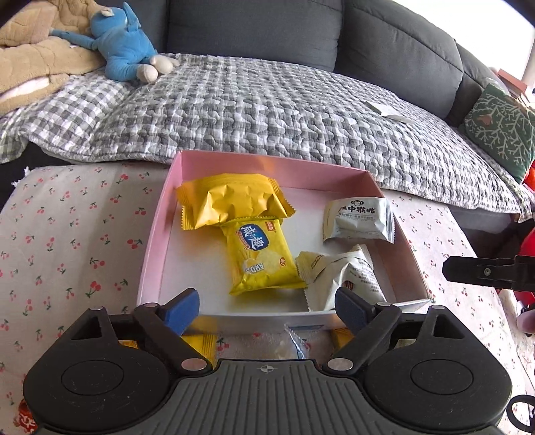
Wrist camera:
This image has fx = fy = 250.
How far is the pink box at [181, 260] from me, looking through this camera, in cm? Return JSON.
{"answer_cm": 22.9}
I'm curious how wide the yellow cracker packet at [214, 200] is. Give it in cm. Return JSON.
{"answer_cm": 4.5}
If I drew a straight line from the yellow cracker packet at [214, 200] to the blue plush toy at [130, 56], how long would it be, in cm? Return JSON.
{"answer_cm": 50.1}
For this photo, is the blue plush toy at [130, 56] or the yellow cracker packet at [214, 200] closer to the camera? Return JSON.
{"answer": "yellow cracker packet"}
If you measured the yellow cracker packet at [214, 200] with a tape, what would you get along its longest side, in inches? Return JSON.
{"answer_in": 4.3}
